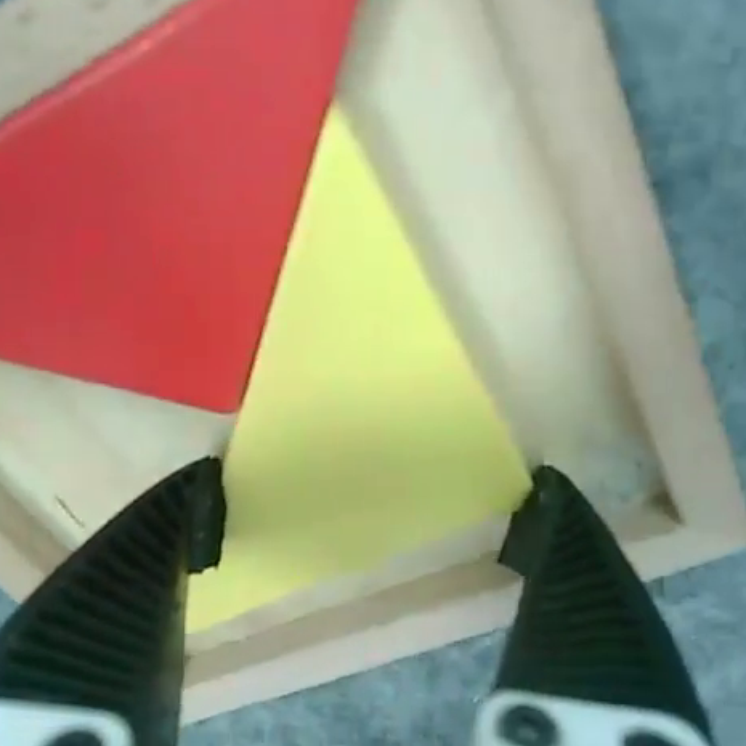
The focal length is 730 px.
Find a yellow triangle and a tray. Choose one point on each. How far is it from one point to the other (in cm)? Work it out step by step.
Yellow triangle: at (353, 405), depth ≈ 12.7 cm
Tray: at (636, 307), depth ≈ 11.5 cm
Difference in the image plane ≈ 4.6 cm
Depth difference = 12.7 − 11.5 = 1.2 cm
Distance = √(difference in the image plane² + depth difference²) = √(4.6² + 1.2²) = 4.8 cm
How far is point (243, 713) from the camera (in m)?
0.173
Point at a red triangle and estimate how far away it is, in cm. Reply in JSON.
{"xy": [105, 227], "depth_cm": 11.0}
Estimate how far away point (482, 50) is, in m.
0.100
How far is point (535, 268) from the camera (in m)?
0.116
